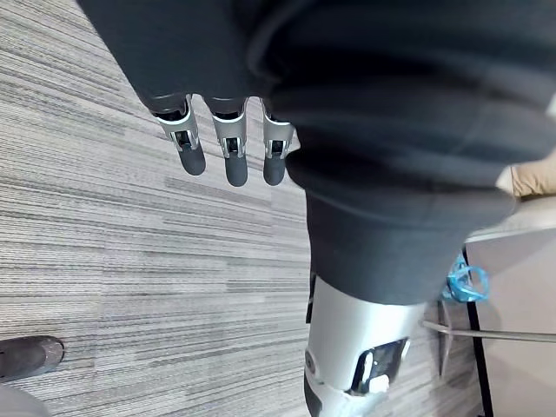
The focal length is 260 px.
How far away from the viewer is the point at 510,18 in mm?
39

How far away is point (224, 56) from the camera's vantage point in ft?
0.21

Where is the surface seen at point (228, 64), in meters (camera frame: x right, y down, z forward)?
(-0.015, -0.039, 0.067)

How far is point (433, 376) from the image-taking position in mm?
1216

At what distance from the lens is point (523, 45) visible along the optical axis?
0.138ft

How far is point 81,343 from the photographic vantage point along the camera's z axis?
46.9 cm

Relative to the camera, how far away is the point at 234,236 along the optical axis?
68.1 centimetres

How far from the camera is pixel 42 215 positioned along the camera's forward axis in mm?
461

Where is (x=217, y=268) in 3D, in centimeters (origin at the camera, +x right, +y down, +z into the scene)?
(-16.4, 12.9, 64.0)

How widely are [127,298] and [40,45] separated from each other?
0.51m

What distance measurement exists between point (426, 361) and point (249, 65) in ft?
4.86

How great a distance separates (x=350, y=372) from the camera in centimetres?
6.8

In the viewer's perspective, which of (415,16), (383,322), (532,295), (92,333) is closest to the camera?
(415,16)

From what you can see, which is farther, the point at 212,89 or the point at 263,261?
the point at 263,261

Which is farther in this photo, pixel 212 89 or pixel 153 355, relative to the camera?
pixel 153 355

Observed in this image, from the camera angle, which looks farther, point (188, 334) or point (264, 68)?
point (188, 334)

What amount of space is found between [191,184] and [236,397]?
52.1 cm

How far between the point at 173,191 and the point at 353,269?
60.9 cm

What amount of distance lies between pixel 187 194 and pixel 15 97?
0.33 meters

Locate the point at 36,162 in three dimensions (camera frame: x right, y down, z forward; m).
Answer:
(-0.442, -0.094, 0.466)

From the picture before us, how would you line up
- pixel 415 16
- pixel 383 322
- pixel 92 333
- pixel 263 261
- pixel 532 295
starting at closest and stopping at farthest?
pixel 415 16
pixel 383 322
pixel 92 333
pixel 263 261
pixel 532 295

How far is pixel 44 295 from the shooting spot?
448 mm

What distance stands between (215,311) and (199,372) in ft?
0.42
